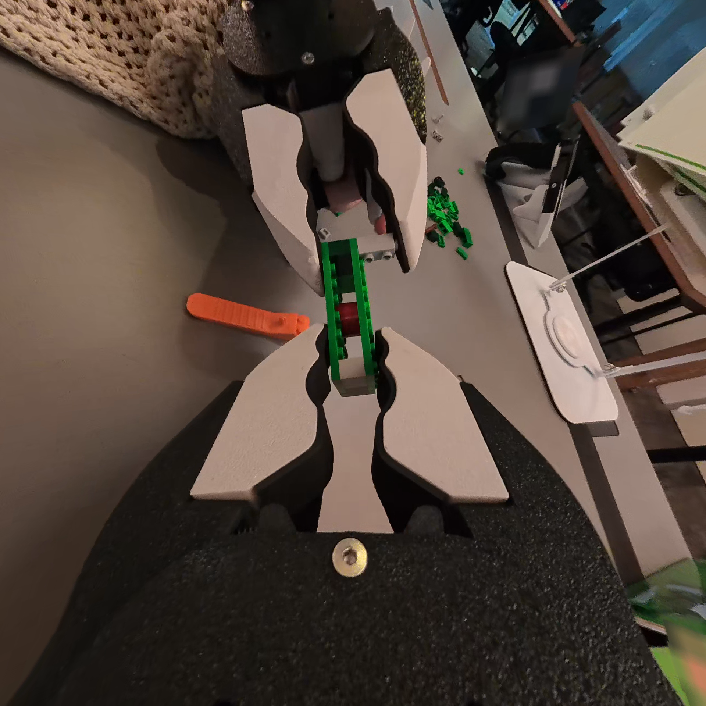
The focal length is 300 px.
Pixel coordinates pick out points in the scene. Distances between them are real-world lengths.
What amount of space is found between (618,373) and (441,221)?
0.310 meters

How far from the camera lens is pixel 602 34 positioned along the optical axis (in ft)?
8.046

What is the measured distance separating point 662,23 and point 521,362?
18.386 feet

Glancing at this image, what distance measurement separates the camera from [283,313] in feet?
0.637

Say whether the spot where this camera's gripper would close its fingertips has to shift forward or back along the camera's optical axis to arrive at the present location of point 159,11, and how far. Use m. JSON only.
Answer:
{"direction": "forward", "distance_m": 0.027}

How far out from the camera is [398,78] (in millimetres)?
135

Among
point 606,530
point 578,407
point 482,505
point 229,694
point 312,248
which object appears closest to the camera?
point 229,694

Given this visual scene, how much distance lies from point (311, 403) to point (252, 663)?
0.175ft

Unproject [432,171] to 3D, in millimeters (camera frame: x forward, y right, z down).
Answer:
(403, 109, -247)

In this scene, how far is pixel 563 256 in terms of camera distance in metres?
2.773

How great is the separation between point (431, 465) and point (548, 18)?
3.788 metres

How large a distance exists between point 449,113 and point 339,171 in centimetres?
59.3

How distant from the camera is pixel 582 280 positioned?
2.218m

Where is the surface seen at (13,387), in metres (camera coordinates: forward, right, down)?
(0.125, -0.143, 0.014)

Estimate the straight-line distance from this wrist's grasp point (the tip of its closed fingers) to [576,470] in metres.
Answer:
0.323

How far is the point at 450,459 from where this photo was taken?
0.070 meters

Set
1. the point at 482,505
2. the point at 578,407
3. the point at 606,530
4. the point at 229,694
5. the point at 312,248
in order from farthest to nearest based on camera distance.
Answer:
the point at 578,407 > the point at 606,530 > the point at 312,248 > the point at 482,505 > the point at 229,694

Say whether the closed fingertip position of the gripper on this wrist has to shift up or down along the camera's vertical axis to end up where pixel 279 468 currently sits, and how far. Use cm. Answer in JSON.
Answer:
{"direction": "down", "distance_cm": 3.6}

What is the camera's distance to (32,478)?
118mm

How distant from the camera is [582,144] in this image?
1638mm

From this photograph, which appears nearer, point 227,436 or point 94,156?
point 227,436

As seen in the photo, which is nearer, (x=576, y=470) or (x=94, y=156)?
(x=94, y=156)

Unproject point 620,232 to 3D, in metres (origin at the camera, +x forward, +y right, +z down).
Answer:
(1.373, 1.241, -0.558)

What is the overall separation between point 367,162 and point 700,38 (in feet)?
17.753

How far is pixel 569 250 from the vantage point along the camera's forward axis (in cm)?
292.0

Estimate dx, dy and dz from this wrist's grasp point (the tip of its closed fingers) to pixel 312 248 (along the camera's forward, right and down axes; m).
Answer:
(-0.015, -0.017, -0.035)

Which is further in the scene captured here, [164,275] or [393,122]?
[164,275]
